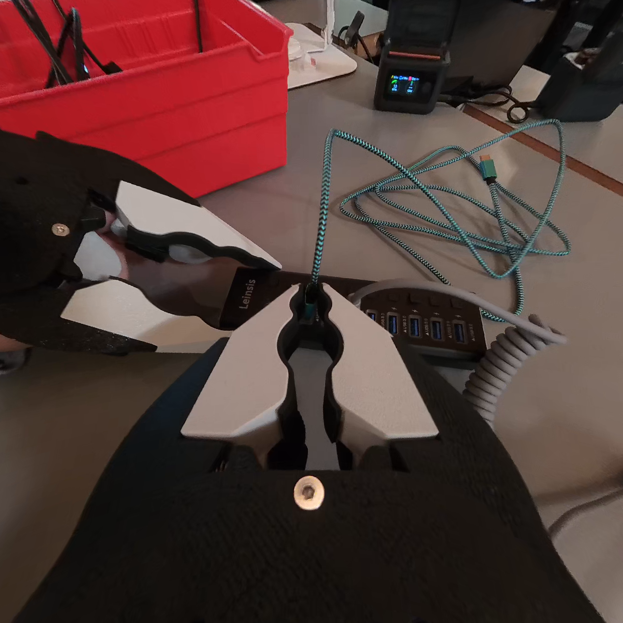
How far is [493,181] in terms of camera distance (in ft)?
0.771

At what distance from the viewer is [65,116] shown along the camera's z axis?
0.160 m

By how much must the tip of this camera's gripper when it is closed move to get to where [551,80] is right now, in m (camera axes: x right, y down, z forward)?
(0.281, -0.257, 0.152)

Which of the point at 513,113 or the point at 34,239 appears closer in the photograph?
the point at 34,239

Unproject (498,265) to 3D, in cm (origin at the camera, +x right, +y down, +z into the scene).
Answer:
(15.4, -3.8, 21.5)

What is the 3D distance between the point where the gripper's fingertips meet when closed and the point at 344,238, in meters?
0.099

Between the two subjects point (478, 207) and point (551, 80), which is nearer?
point (478, 207)

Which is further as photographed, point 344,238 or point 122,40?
point 122,40

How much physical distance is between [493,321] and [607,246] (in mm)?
139

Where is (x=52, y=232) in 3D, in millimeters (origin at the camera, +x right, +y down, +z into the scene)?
(-114, -35, 115)

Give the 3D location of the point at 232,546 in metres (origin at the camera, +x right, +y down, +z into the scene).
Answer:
(-0.013, 0.039, 0.044)

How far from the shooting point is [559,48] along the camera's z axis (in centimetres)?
121.6

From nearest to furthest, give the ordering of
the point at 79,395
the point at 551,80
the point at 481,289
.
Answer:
1. the point at 79,395
2. the point at 481,289
3. the point at 551,80

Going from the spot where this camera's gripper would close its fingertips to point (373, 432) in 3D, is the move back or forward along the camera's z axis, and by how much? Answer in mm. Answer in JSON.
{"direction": "back", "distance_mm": 88}

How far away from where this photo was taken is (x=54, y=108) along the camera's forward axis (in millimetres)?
155

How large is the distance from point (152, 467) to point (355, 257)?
0.196m

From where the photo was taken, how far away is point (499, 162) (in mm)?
281

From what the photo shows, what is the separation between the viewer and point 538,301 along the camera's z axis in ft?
0.652

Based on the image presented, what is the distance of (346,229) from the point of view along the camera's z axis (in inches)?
9.32

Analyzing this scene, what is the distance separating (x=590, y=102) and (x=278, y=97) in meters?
0.351

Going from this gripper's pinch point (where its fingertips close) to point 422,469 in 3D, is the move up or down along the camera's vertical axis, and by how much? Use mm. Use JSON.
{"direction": "down", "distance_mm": 48}

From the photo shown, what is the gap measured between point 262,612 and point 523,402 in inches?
7.46

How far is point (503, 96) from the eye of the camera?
346mm

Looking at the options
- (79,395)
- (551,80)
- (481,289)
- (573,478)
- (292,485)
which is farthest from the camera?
(551,80)

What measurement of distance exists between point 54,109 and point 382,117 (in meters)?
0.320

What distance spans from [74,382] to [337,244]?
21.6 cm

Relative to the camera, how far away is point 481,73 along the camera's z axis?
0.367 meters
